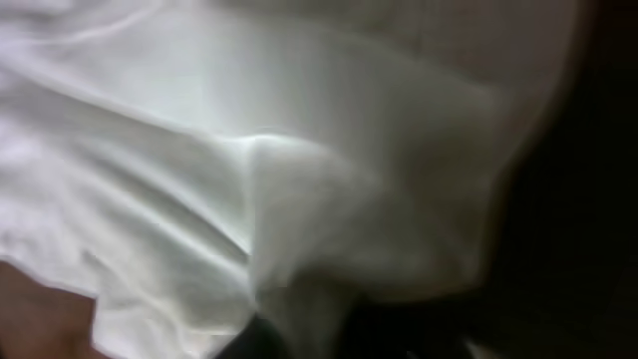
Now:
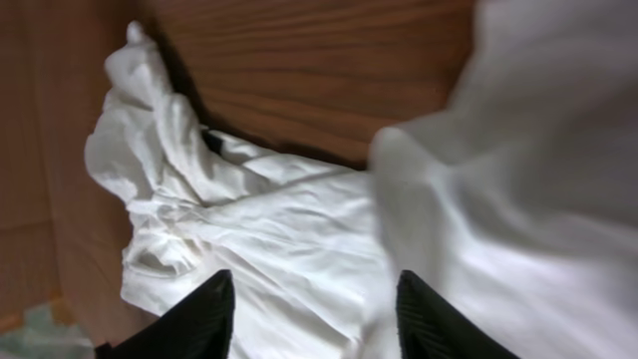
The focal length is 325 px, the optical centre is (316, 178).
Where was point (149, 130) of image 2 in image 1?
out of view
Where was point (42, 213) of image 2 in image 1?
out of view
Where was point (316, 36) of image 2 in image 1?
out of view
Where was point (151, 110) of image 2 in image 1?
out of view
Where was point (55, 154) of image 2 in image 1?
out of view
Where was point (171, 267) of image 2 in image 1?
out of view
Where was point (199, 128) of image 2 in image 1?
out of view
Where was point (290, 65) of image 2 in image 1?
out of view
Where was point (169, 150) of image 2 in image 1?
out of view
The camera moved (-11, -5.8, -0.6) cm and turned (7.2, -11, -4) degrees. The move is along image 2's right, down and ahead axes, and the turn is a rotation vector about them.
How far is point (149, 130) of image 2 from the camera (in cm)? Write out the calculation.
Match in image 1: out of view, so can't triangulate
Estimated depth ≈ 28.2 cm
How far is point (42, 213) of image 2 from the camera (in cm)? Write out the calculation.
Match in image 1: out of view, so can't triangulate
Estimated depth ≈ 74.6 cm
